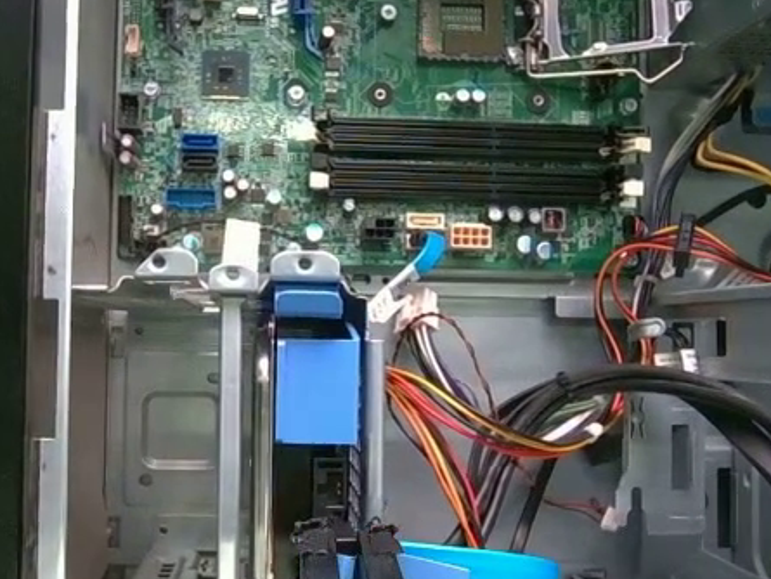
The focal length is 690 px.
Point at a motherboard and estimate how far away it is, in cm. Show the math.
Pixel: (326, 87)
Edge pixels: (120, 78), (636, 78)
Span in the image = 636 - 120 = 516 px
Real span ≈ 24.1 cm
Distance from the camera = focal length · real span / span in the image = 690 · 24.1 / 516 = 32.2 cm
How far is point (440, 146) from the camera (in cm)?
31.2
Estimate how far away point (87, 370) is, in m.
0.280
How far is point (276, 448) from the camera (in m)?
0.174
